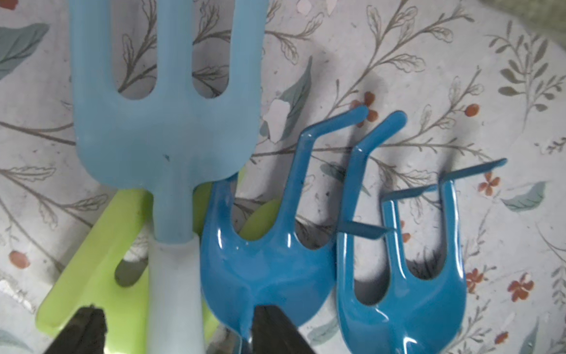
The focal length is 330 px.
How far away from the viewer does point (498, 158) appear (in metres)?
0.19

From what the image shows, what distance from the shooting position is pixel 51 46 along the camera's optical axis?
9.0 cm

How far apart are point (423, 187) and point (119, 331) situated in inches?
5.69

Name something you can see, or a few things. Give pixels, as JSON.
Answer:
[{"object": "pale blue rake", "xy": [167, 132]}]

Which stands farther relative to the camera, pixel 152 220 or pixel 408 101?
pixel 408 101

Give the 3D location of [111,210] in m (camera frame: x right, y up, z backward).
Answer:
(-0.060, -0.012, -0.105)

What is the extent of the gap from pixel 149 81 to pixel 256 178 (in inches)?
2.23

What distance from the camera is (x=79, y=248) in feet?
0.34

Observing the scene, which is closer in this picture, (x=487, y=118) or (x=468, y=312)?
(x=487, y=118)

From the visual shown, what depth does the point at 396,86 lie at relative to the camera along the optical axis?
156 millimetres

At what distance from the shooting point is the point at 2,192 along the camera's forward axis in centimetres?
9.4

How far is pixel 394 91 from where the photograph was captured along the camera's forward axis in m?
0.16

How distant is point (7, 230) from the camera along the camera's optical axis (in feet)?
0.32

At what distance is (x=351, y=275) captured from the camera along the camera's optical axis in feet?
0.52

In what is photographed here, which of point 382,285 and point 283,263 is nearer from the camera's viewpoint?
point 283,263

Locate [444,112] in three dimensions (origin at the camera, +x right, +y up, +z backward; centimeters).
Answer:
(6.8, 2.8, -17.0)

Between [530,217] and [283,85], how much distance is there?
0.498 ft

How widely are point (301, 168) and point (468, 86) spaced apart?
3.48 inches
